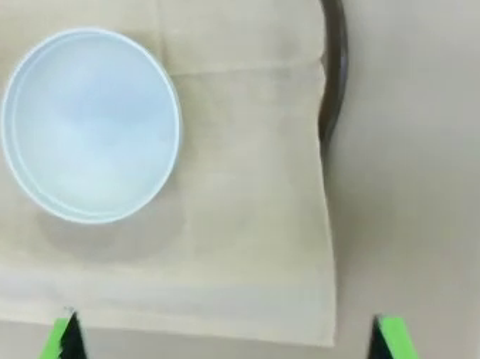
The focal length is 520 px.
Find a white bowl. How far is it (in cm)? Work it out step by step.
Position in the image: (88, 124)
Opposite edges: (90, 29), (90, 223)
Apparent span = 223 − 29 = 194 px
True span ≈ 11.4 cm
Distance from the camera = focal length × true span / apparent span = 520 × 11.4 / 194 = 30.6 cm
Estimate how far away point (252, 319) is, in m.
0.351
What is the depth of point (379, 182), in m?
0.321
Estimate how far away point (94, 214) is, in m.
0.304
